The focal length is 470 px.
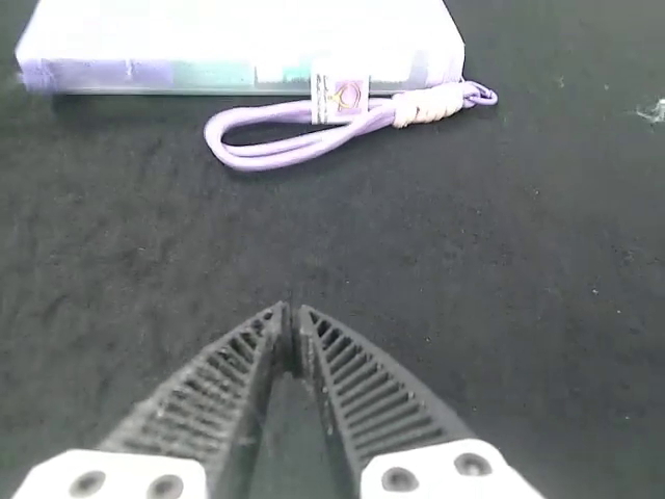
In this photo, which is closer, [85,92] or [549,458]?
[549,458]

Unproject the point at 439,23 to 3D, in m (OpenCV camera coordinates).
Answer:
(0.058, -0.133, 0.277)

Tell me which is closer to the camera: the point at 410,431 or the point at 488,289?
the point at 410,431

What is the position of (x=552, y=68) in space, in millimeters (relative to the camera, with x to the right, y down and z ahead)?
(123, -106, 274)

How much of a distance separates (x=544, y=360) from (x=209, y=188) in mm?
161

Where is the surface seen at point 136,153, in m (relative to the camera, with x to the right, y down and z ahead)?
(-0.096, -0.046, 0.222)

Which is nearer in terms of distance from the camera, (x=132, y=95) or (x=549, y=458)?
(x=549, y=458)

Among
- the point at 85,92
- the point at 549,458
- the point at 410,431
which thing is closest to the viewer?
the point at 410,431

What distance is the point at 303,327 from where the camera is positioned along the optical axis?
0.412ft

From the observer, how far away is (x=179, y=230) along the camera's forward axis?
20.1 cm

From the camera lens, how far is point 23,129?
0.224m

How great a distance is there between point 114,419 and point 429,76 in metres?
0.226

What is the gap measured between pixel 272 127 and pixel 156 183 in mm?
65

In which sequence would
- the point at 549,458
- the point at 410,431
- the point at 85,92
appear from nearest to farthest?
the point at 410,431 → the point at 549,458 → the point at 85,92

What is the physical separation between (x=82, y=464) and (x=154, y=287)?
11.8 centimetres

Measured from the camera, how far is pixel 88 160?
0.217 m

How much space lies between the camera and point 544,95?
263 mm

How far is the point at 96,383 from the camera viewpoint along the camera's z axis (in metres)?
0.172

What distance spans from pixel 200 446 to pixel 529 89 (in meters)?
0.255

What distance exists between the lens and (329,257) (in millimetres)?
201

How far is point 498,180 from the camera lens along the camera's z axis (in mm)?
230

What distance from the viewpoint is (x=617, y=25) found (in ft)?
0.991

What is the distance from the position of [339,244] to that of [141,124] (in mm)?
118
